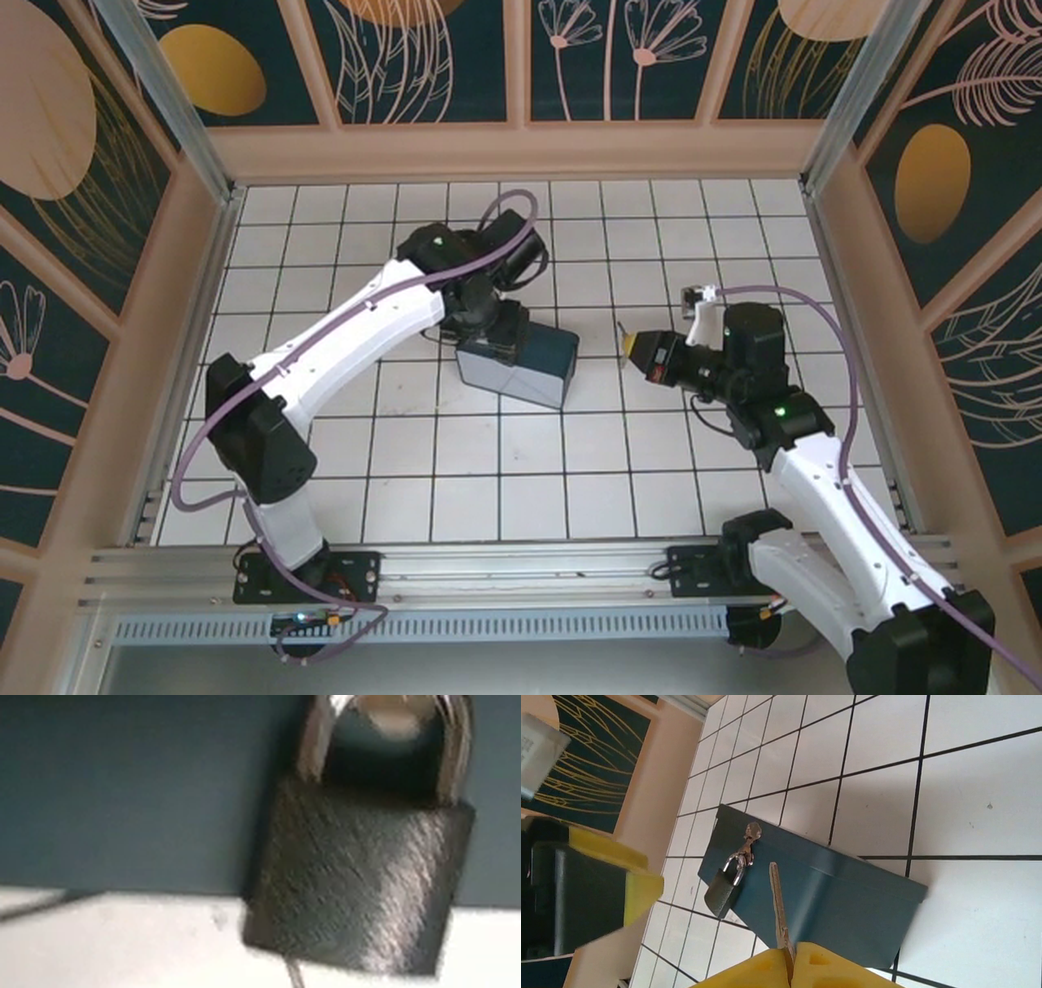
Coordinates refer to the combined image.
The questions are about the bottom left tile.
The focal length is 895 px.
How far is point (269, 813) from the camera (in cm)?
14.5
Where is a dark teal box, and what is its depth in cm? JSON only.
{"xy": [80, 703], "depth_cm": 14.2}
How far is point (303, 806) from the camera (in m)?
0.140
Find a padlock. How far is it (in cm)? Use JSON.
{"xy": [357, 871], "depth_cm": 14.0}
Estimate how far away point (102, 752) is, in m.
0.143
